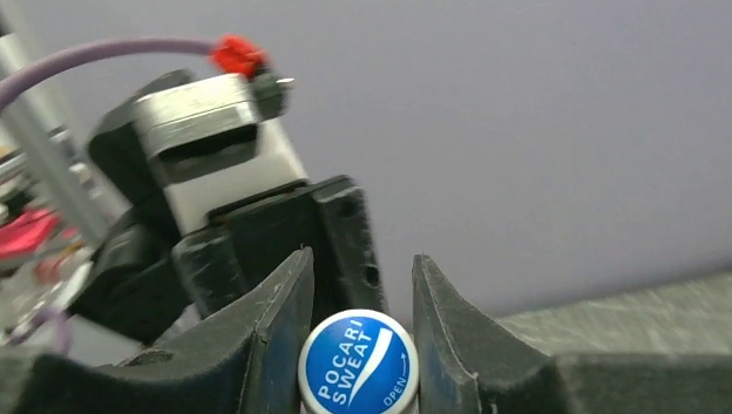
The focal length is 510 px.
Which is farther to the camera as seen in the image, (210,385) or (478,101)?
(478,101)

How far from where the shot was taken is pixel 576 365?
33 mm

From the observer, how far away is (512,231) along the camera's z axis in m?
0.723

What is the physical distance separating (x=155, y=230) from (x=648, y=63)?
1.880 ft

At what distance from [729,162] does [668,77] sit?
175mm

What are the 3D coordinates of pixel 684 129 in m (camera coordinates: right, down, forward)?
(0.414, -0.101, 0.642)

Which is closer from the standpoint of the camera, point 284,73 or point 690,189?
point 284,73

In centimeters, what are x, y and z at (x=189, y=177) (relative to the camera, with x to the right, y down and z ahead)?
(-7.2, -1.2, 21.0)

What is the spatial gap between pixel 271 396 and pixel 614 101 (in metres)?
0.636

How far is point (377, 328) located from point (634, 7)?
0.583 meters

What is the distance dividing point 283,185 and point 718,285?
770 millimetres

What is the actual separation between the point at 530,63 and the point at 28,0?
549 millimetres

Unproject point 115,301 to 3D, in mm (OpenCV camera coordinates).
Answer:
(-150, 57, 310)

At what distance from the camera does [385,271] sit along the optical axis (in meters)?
0.753

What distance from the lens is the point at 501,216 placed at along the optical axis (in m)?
0.707

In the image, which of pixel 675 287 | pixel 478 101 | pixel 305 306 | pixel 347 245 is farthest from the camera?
pixel 675 287

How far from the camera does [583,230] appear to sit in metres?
0.727

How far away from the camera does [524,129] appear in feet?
2.081

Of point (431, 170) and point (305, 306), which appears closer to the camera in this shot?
point (305, 306)

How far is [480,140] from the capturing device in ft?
2.097

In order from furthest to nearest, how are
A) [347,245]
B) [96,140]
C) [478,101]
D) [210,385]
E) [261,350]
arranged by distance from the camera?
[478,101] > [96,140] > [347,245] > [261,350] > [210,385]

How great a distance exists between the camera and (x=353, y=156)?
647mm

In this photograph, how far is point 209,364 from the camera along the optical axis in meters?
0.072
